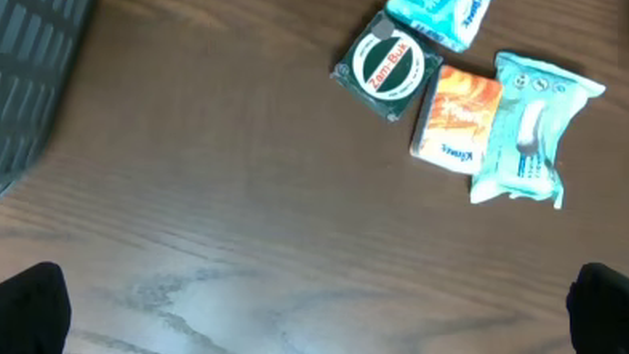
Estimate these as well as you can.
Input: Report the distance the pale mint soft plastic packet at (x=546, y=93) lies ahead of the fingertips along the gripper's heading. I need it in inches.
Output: 11.6 inches
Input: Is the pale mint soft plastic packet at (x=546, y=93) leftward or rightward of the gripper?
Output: right
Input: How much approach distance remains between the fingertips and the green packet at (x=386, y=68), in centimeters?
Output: 30.5 centimeters
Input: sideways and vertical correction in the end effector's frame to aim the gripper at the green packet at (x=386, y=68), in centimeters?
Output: right 5.6 centimeters; down 7.5 centimeters
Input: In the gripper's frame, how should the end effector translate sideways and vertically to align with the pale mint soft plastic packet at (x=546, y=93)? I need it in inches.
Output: right 7.1 inches; down 3.6 inches
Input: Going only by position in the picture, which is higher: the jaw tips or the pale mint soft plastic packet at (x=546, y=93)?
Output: the pale mint soft plastic packet at (x=546, y=93)
